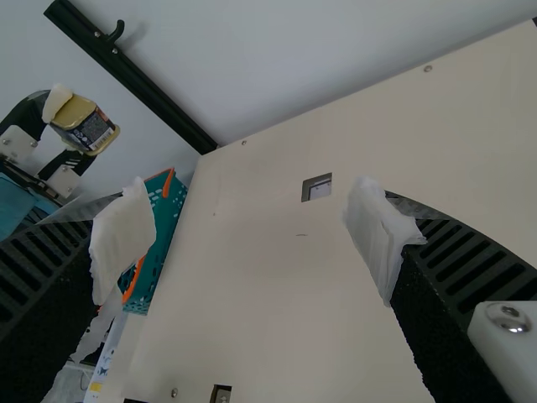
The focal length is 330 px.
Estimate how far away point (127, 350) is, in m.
0.693
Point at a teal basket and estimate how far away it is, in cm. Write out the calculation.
Pixel: (166, 192)
Edge pixels: (132, 312), (170, 169)
Apparent span = sqrt((170 - 132)^2 + (312 - 169)^2) = 148 px
Actual span ≈ 36.9 cm
Distance from the camera = focal length * actual span / apparent span = 330 * 36.9 / 148 = 82.3 cm
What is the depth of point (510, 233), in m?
0.386
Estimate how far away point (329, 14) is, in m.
0.616
